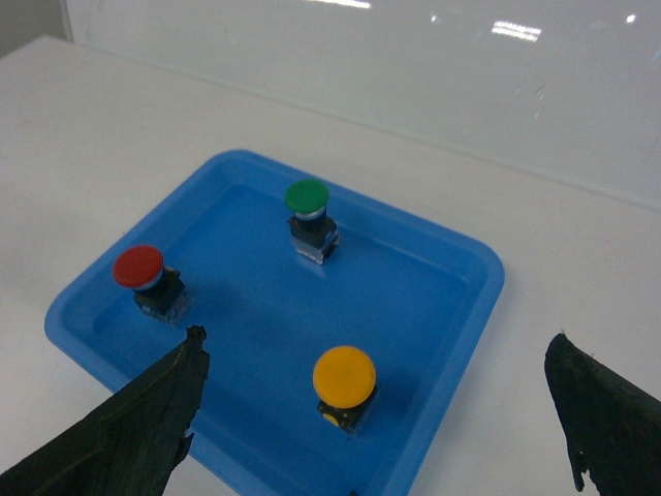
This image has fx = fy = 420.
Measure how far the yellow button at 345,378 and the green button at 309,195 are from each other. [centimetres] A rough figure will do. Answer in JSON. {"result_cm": 16}
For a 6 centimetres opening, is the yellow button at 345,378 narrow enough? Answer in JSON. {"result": true}
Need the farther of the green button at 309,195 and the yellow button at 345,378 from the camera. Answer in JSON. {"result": "green button"}
